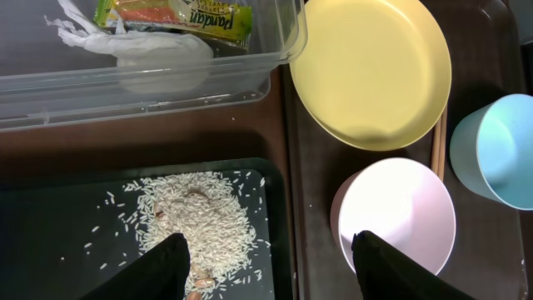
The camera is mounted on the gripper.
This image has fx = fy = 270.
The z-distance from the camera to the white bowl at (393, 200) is 29 cm.
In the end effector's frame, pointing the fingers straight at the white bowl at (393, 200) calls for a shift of 13 cm right and 10 cm down.
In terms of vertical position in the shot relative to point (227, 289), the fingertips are further up.
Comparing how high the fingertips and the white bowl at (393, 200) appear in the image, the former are lower.
